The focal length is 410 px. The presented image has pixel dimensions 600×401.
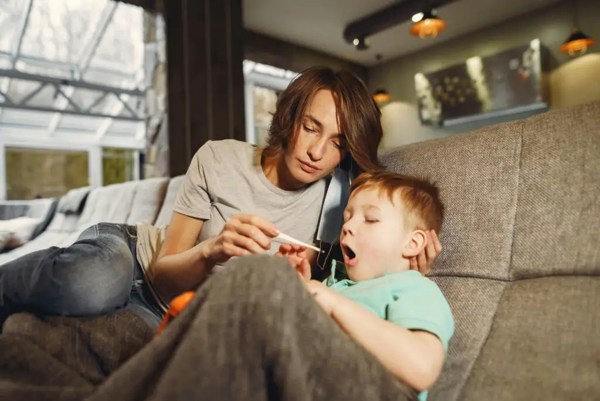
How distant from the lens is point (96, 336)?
86 centimetres

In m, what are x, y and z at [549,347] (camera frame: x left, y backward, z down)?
(-0.50, -0.83, 0.30)

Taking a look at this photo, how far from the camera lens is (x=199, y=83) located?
140 inches

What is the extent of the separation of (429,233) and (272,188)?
54cm

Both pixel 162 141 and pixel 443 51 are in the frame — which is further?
pixel 443 51

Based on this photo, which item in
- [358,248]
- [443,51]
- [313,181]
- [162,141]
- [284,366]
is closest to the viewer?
[284,366]

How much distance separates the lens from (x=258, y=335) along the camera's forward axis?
0.57 metres

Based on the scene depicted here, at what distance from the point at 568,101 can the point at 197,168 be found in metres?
4.56

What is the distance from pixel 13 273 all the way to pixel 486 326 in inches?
44.4

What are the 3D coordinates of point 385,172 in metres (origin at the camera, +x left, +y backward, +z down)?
(-0.23, -1.09, -0.07)

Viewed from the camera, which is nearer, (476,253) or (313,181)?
(476,253)

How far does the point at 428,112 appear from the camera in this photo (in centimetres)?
543

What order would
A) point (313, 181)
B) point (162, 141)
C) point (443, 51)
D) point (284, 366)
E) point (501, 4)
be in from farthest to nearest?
point (443, 51), point (501, 4), point (162, 141), point (313, 181), point (284, 366)

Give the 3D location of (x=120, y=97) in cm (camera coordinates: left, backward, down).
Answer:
(257, -589, -147)

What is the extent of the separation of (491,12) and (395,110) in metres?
1.76

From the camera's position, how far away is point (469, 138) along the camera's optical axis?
3.85ft

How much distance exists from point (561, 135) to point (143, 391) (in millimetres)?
1042

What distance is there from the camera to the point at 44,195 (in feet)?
19.8

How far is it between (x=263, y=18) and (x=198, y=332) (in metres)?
4.64

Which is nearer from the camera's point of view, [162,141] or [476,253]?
[476,253]

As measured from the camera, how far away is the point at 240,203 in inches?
52.1

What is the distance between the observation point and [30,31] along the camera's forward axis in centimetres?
456

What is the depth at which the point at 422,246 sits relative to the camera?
991mm
